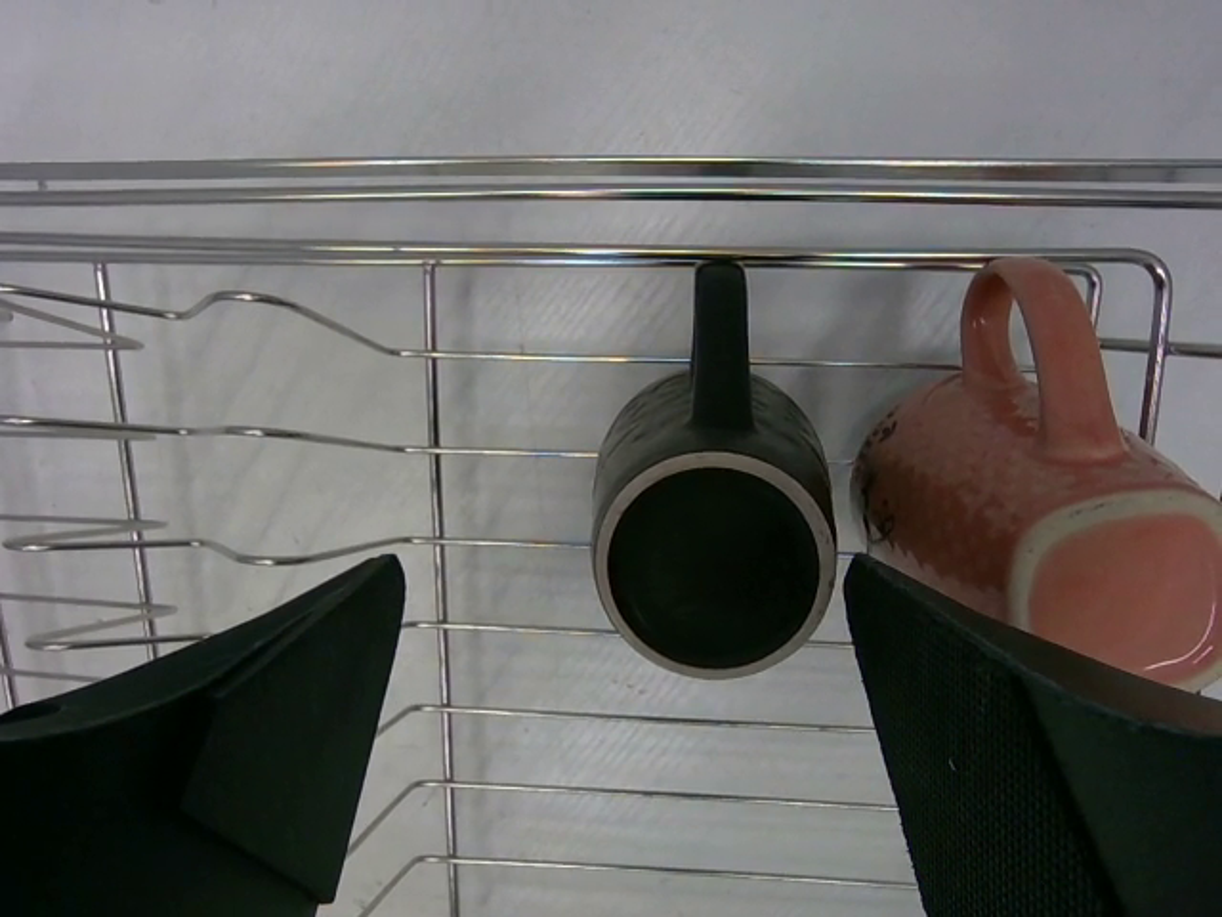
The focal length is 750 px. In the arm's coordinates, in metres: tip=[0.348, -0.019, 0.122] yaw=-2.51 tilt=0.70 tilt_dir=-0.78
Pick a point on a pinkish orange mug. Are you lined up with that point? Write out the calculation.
Pinkish orange mug: pixel (1003, 488)
Spot straight below the gripper: (622, 552)
Error right in the image ≈ 0.077 m
Error up in the image ≈ 0.013 m
Image right, in the arm's axes = (cos(yaw), sin(yaw)) = (cos(-2.51), sin(-2.51)) = (-0.807, -0.590)
Image up, in the arm's axes = (-sin(yaw), cos(yaw)) = (0.590, -0.807)
Move = error right × image right + error up × image up = 0.077 × (-0.807, -0.590) + 0.013 × (0.590, -0.807) = (-0.054, -0.056) m
Target = tip + move = (0.348, -0.019) + (-0.054, -0.056) = (0.294, -0.075) m
Length of the move = √((-0.054)² + (-0.056)²) = 0.078 m
Lined up (within 0.02 m)? 0.078 ≥ 0.02, so no
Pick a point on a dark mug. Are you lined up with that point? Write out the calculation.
Dark mug: pixel (715, 533)
Spot straight below the gripper: (622, 552)
Error right in the image ≈ 0.019 m
Error up in the image ≈ 0.004 m
Image right, in the arm's axes = (cos(yaw), sin(yaw)) = (cos(-2.51), sin(-2.51)) = (-0.807, -0.590)
Image up, in the arm's axes = (-sin(yaw), cos(yaw)) = (0.590, -0.807)
Move = error right × image right + error up × image up = 0.019 × (-0.807, -0.590) + 0.004 × (0.590, -0.807) = (-0.013, -0.014) m
Target = tip + move = (0.348, -0.019) + (-0.013, -0.014) = (0.335, -0.033) m
Length of the move = √((-0.013)² + (-0.014)²) = 0.019 m
Lined up (within 0.02 m)? 0.019 < 0.02, so yes
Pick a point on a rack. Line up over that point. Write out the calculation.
Rack: pixel (409, 182)
Spot straight below the gripper: (622, 552)
Error right in the image ≈ -0.083 m
Error up in the image ≈ 0.092 m
Image right, in the arm's axes = (cos(yaw), sin(yaw)) = (cos(-2.51), sin(-2.51)) = (-0.807, -0.590)
Image up, in the arm's axes = (-sin(yaw), cos(yaw)) = (0.590, -0.807)
Move = error right × image right + error up × image up = -0.083 × (-0.807, -0.590) + 0.092 × (0.590, -0.807) = (0.121, -0.025) m
Target = tip + move = (0.348, -0.019) + (0.121, -0.025) = (0.469, -0.044) m
Length of the move = √(0.121² + (-0.025)²) = 0.124 m
Lined up to begin with (within 0.02 m)? 0.124 ≥ 0.02, so no
